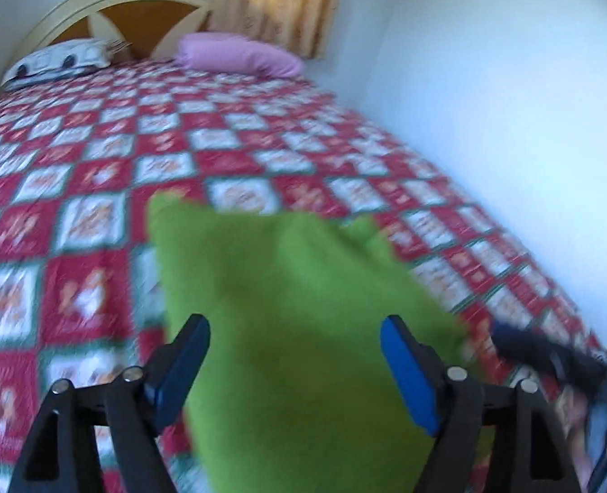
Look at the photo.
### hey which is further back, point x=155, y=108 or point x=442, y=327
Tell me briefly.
In this photo, of point x=155, y=108 and point x=442, y=327, the more distant one is point x=155, y=108.

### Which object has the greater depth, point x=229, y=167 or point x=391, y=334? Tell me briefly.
Between point x=229, y=167 and point x=391, y=334, the more distant from the lens is point x=229, y=167.

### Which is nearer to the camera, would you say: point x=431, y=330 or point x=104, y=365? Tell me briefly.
Checking point x=431, y=330 against point x=104, y=365, the one with less depth is point x=104, y=365.

